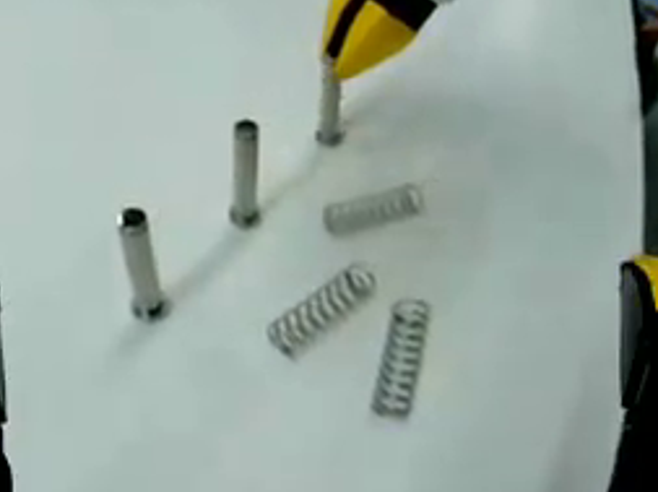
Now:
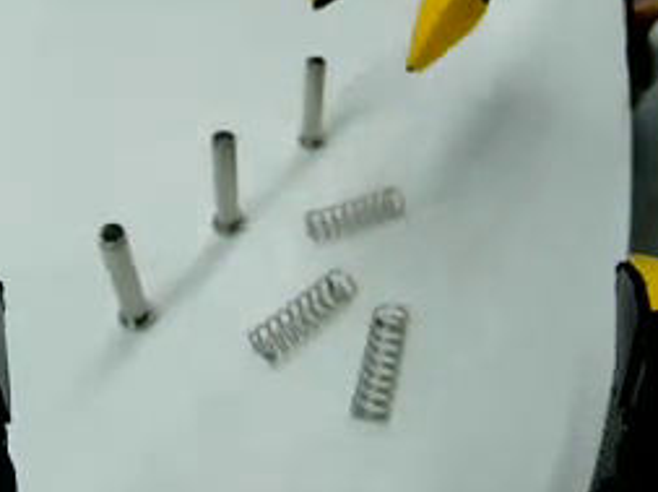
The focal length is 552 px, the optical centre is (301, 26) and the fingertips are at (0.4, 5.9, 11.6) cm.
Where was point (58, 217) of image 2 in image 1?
[70, 206]
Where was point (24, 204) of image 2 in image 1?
[35, 193]
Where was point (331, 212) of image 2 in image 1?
[350, 206]
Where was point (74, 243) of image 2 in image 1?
[87, 232]
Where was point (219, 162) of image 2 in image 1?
[240, 152]
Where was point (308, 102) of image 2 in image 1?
[325, 99]
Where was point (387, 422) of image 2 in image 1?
[407, 418]
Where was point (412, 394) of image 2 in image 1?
[432, 390]
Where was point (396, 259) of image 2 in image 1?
[415, 255]
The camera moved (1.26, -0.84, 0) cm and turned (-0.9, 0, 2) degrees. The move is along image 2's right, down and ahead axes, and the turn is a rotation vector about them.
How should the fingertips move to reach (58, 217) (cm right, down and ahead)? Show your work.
In image 1: (70, 206)
Lens distortion: too large to triangulate
Depth ≈ 26.6 cm
Right of the camera ≈ -13.2 cm
Down from the camera ≈ 10.3 cm
From the fingertips = (right, down, depth) - fingertips = (-13.2, 10.3, 26.6) - (0.4, 5.9, 11.6) = (-13.6, 4.4, 15.0) cm
Between the fingers? no
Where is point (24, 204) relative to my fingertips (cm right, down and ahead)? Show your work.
In image 1: (35, 193)
Lens distortion: too large to triangulate
Depth ≈ 27.1 cm
Right of the camera ≈ -15.5 cm
Down from the camera ≈ 10.0 cm
From the fingertips = (right, down, depth) - fingertips = (-15.5, 10.0, 27.1) - (0.4, 5.9, 11.6) = (-15.9, 4.1, 15.5) cm
Between the fingers? no
